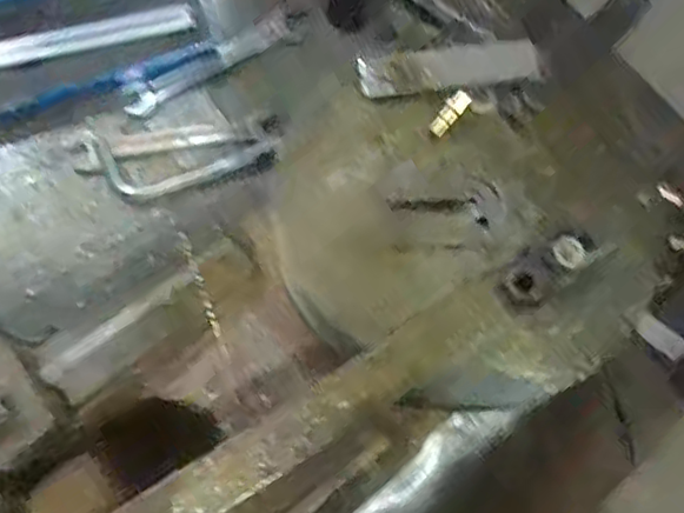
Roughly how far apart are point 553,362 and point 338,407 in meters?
0.102

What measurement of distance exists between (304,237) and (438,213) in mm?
64

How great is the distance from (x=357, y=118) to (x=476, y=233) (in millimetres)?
82

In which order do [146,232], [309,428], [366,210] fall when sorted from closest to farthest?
[309,428], [366,210], [146,232]

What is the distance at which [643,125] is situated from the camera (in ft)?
1.701

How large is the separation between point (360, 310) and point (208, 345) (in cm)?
8.5

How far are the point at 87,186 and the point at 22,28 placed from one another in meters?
0.126

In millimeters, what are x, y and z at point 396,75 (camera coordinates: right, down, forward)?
(27, -90, 374)

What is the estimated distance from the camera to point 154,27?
1.747ft

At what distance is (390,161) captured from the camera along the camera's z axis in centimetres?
36.4

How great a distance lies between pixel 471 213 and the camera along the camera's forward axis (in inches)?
14.04

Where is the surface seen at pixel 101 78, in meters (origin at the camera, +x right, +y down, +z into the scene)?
(-0.168, -0.125, 0.530)

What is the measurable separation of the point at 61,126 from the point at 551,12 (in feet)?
1.174

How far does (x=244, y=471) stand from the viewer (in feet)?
1.034

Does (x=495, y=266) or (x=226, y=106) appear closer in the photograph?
(x=495, y=266)

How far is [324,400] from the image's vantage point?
1.063 feet

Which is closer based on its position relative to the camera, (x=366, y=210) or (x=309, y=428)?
(x=309, y=428)

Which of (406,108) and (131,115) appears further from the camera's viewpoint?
(131,115)

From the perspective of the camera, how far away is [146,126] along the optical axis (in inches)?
20.89

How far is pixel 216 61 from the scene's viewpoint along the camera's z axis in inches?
21.26

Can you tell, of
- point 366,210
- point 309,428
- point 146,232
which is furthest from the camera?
point 146,232

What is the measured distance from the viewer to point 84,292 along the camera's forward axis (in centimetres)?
49.7

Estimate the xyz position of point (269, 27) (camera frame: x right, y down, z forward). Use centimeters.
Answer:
(-5.3, -16.8, 55.1)
